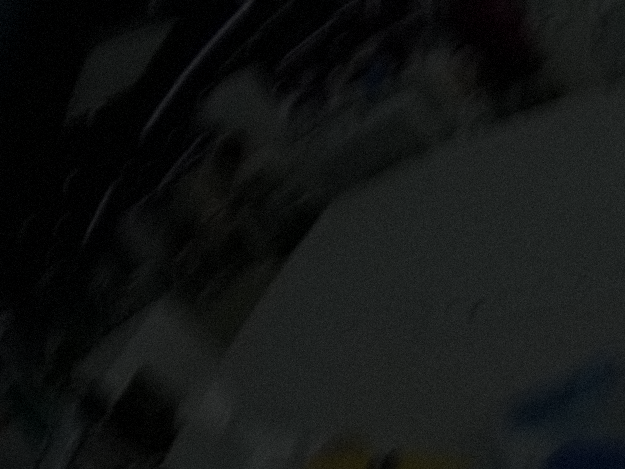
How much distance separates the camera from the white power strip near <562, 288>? Roughly 31.5 centimeters.
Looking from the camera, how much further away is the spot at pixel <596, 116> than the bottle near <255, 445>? About 35.6 centimeters further away.
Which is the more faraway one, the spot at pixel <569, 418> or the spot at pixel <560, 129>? It's the spot at pixel <560, 129>.
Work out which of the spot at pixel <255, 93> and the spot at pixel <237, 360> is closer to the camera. The spot at pixel <237, 360> is closer to the camera.
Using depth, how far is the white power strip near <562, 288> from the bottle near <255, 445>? Estimated: 32.6 centimeters.
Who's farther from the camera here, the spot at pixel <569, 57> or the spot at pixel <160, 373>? Probably the spot at pixel <569, 57>.
